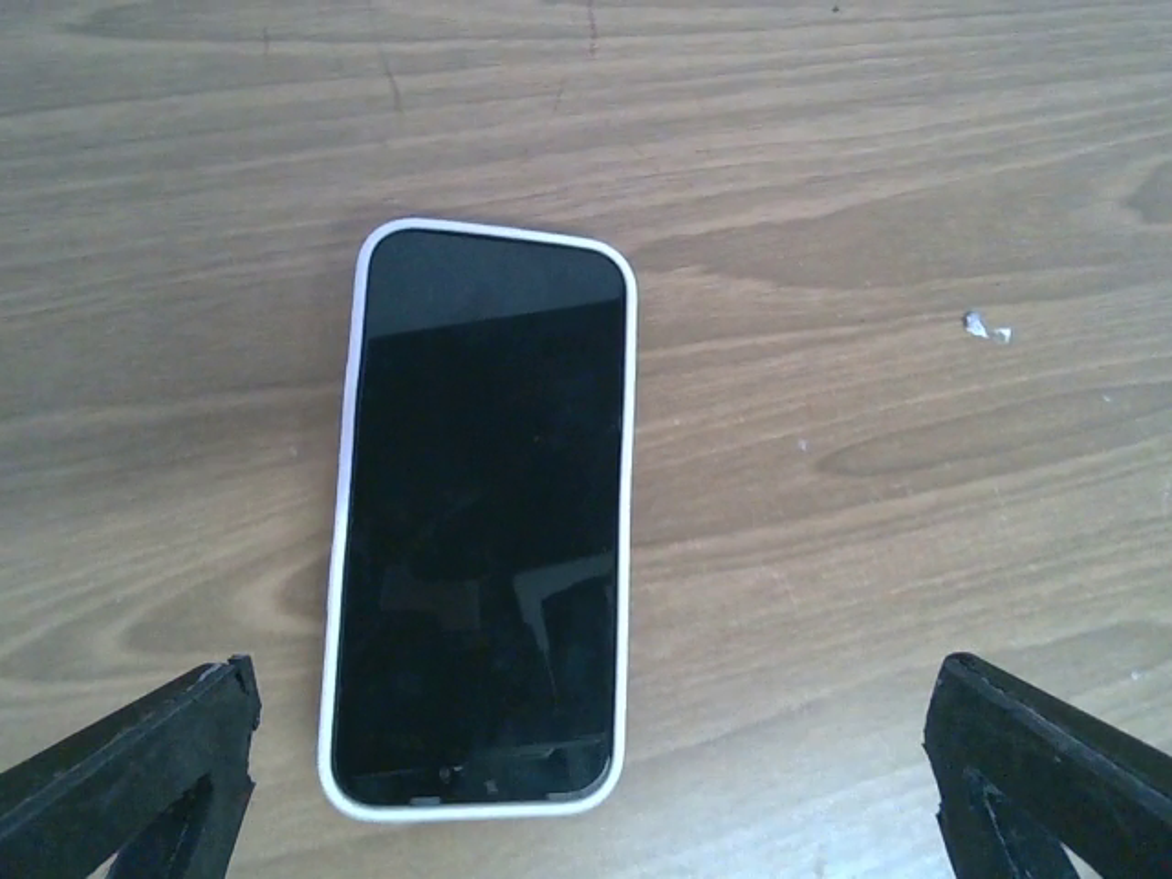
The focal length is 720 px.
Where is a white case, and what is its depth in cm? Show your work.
Pixel: (559, 806)
Edges: (467, 820), (494, 225)
Apparent size = √((494 − 467)² + (820 − 225)²) = 596 px
Actual size ≈ 15.2 cm
Distance = focal length × actual size / apparent size = 720 × 15.2 / 596 = 18.4 cm
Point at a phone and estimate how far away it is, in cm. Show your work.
Pixel: (473, 682)
Edges: (468, 817), (492, 228)
Apparent size = √((492 − 468)² + (817 − 228)²) = 589 px
Actual size ≈ 15.0 cm
Distance = focal length × actual size / apparent size = 720 × 15.0 / 589 = 18.3 cm
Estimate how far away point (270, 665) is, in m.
0.18
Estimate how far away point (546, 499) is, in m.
0.19
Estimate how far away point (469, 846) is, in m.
0.18
